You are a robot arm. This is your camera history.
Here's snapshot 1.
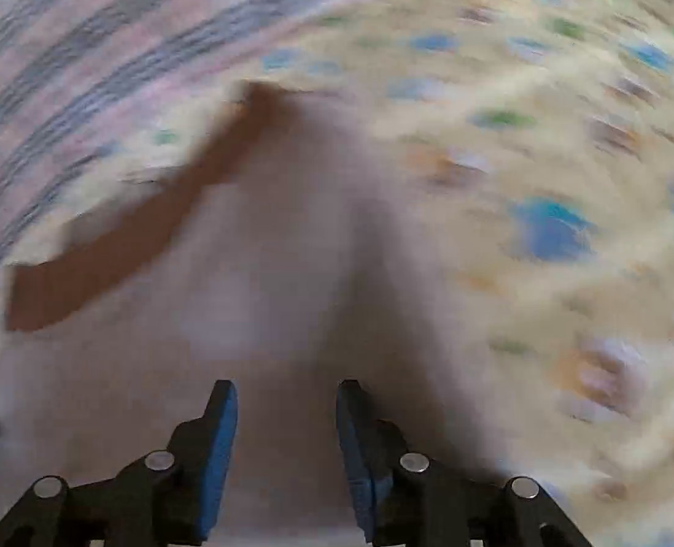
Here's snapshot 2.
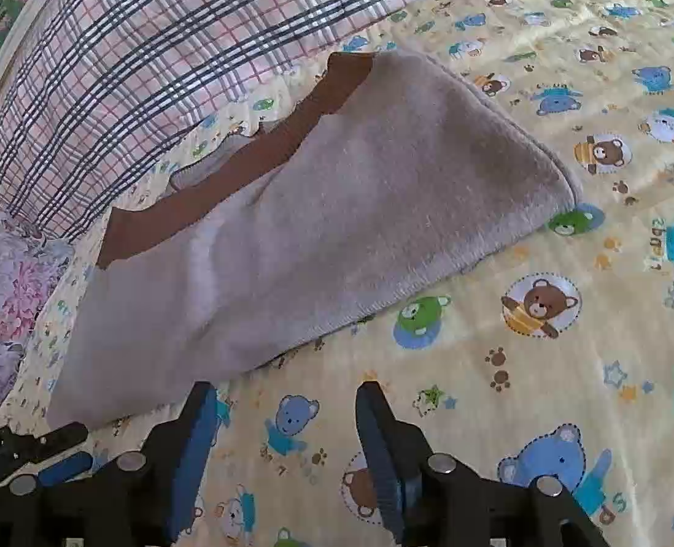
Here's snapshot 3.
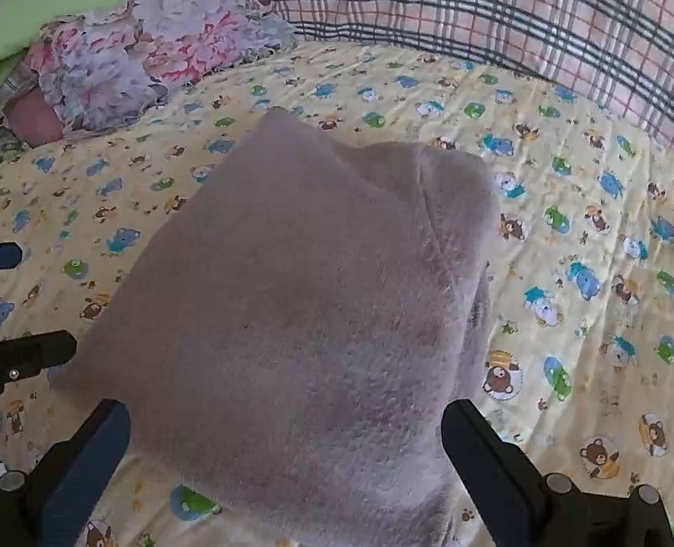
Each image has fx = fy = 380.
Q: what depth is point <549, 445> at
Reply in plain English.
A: 188 mm, roughly.
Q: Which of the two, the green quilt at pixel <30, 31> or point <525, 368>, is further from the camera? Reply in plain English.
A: My answer is the green quilt at pixel <30, 31>.
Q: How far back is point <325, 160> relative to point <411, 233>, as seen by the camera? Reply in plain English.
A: About 55 mm further away.
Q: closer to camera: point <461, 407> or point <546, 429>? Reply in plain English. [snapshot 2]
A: Point <546, 429> is the nearer one.
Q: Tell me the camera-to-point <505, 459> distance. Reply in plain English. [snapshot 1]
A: Point <505, 459> sits about 100 mm away.
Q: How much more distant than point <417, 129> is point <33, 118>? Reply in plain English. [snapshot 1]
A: Point <33, 118> is farther by 148 mm.
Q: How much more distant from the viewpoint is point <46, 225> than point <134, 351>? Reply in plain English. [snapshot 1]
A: Point <46, 225> is 234 mm farther back.
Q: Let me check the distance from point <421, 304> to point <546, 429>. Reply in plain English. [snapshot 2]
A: I get 80 mm.
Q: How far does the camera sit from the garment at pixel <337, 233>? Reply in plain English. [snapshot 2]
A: Close to 241 mm.
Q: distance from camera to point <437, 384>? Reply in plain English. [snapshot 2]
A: Estimated at 137 mm.
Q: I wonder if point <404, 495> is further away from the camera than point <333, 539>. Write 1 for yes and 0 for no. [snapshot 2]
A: 0
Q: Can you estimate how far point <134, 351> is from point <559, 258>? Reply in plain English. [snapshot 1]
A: About 229 mm apart.
